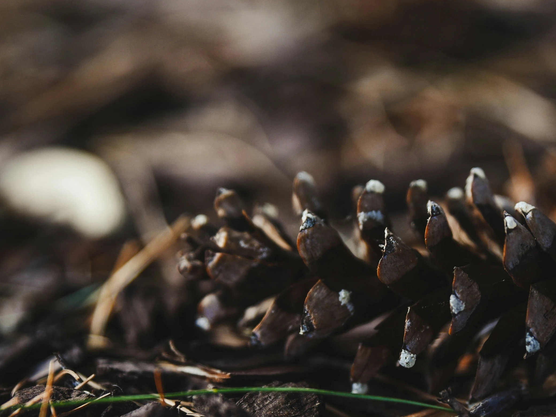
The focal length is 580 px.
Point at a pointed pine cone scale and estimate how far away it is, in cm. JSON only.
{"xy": [499, 351], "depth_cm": 9.5}
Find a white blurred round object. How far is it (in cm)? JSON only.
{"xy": [64, 190], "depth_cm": 17.3}
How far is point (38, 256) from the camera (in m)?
0.163
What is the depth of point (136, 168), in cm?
18.3
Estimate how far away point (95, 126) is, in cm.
20.9
